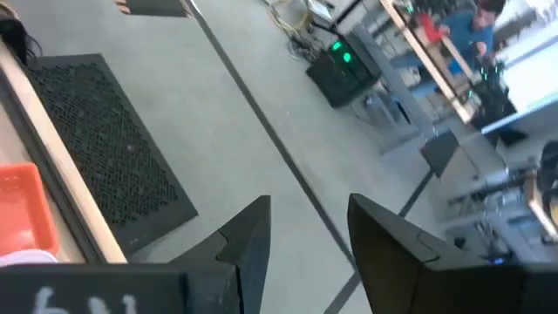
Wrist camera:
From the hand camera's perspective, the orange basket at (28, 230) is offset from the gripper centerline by 14.9 centimetres down.
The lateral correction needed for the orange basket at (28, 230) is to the left.
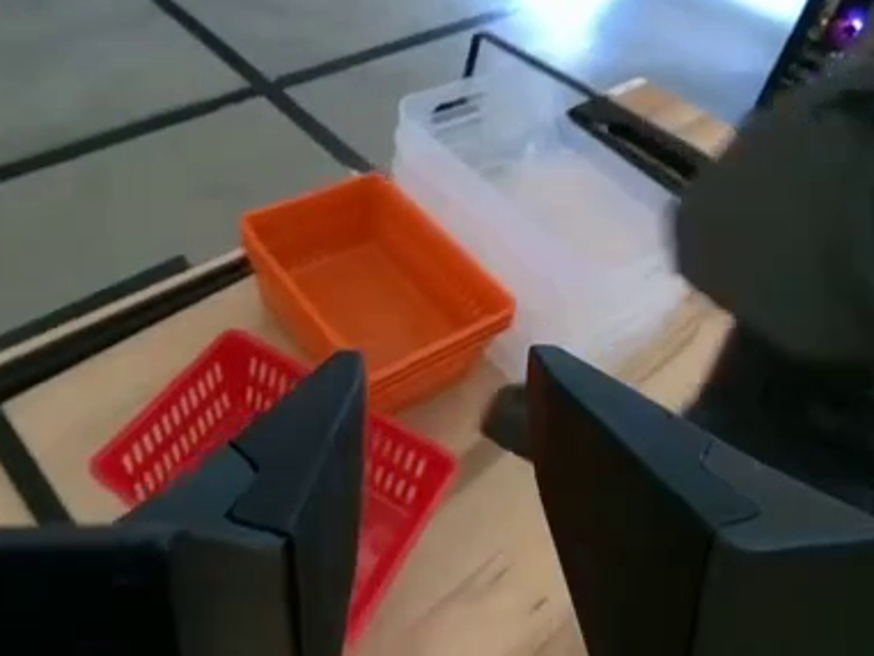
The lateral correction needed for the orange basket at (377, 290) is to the left.
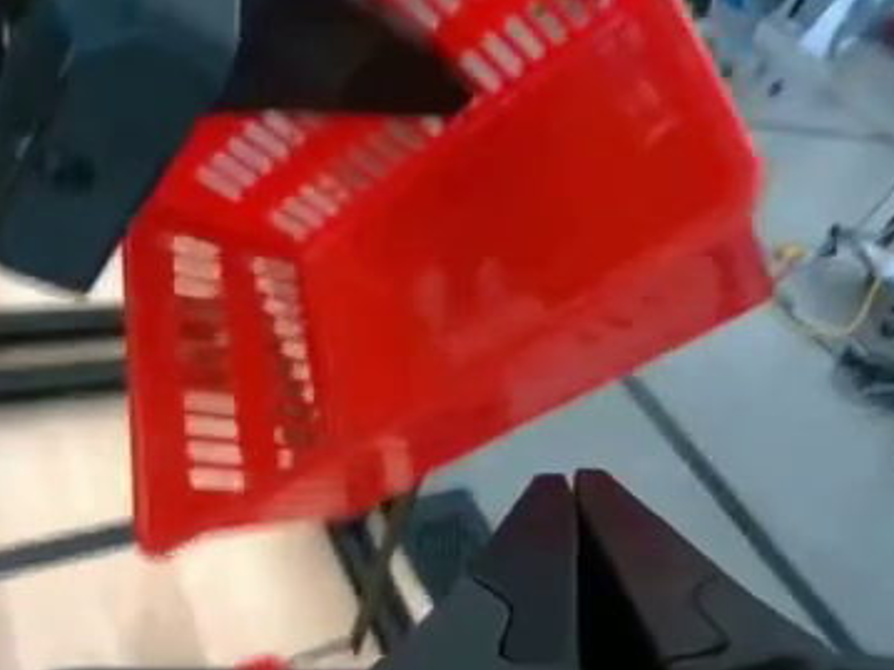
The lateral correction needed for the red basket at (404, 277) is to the left.
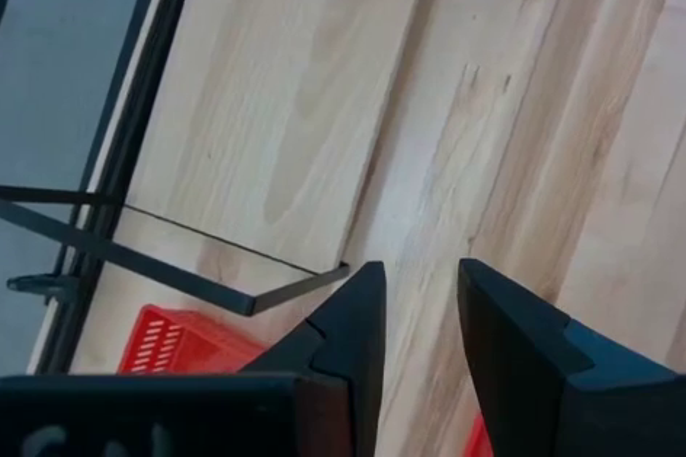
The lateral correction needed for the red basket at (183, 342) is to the left.
